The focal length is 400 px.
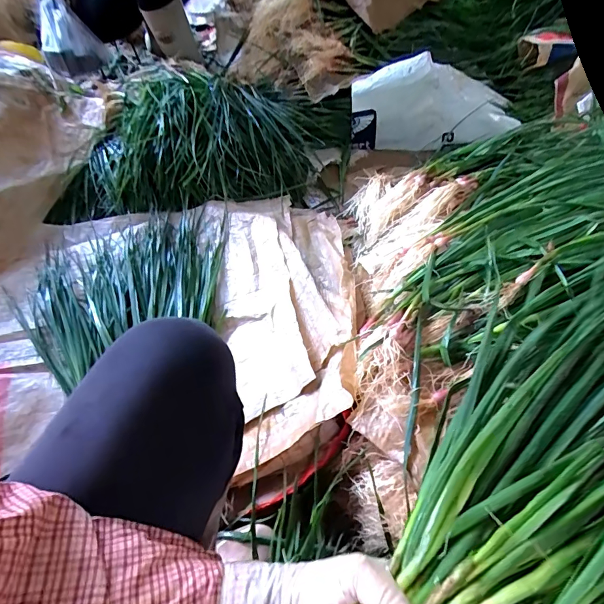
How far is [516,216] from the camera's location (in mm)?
589

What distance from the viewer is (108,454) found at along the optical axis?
30.7 cm

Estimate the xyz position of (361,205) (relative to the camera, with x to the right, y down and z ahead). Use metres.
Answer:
(0.125, -0.202, 0.844)

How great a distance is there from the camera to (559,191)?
63.2cm

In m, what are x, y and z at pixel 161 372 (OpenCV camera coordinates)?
(-0.115, 0.057, 0.330)

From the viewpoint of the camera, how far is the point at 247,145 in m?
1.004

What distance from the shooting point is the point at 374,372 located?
1.690ft

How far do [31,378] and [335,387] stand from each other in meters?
0.562

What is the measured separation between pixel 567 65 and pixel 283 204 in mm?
936

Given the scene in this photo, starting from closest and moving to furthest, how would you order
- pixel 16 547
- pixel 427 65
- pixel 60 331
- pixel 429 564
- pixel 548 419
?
pixel 16 547, pixel 429 564, pixel 548 419, pixel 60 331, pixel 427 65

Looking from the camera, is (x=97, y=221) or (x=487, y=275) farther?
(x=97, y=221)

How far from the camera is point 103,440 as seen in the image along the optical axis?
1.019 ft

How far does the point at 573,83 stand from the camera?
1108 millimetres

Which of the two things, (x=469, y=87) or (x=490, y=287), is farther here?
(x=469, y=87)

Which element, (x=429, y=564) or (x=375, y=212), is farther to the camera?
(x=375, y=212)

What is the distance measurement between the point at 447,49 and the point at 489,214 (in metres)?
0.987

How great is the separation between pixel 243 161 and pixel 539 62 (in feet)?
3.085

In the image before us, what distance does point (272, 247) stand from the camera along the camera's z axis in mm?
823

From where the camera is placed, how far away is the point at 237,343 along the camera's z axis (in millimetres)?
738

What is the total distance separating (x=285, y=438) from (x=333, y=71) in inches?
42.71

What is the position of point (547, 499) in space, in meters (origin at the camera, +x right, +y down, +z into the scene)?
(0.171, 0.138, 0.281)

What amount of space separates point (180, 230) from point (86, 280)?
0.224 meters

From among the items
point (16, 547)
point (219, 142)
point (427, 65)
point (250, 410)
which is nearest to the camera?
point (16, 547)
